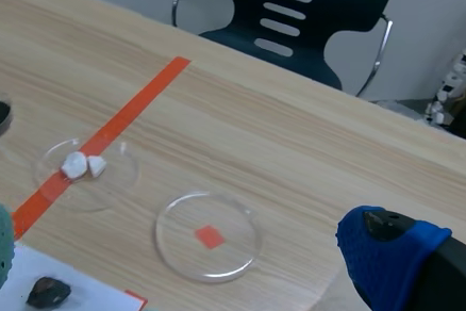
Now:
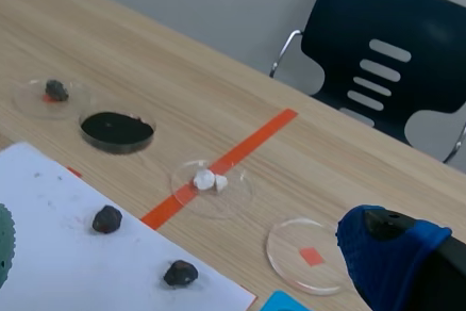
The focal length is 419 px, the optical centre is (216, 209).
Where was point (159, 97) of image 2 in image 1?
[18, 65]
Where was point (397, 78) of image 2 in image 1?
out of view
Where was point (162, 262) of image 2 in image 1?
[26, 282]
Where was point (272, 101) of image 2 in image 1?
[159, 50]
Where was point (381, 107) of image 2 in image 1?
[297, 32]
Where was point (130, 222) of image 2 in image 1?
out of view
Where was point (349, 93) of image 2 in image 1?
[262, 21]
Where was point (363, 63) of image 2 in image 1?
out of view
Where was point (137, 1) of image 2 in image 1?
out of view
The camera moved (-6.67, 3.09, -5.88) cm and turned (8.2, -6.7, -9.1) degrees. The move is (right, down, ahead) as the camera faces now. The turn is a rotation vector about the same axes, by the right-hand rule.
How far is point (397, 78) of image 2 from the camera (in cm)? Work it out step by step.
Match in image 1: out of view, so can't triangulate
Depth by eye ≈ 112.2 cm
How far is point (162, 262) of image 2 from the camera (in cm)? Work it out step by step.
Match in image 1: (26, 282)
Lens distortion: small
Without the rotation = (26, 282) rotated by (-8.2, 6.7, 9.1) degrees = (64, 313)
Disparity in x = 64 - 162 = -98 px
Pixels from centre = 64 - 216 = -152 px
Depth = (focal length * move right - pixels from centre * move ahead) / disparity = (419 * (-6.67) - (-152) * (-5.88)) / (-98) = (-2794.73 - 893.76) / (-98) = -3688.49 / (-98) = 37.6 cm
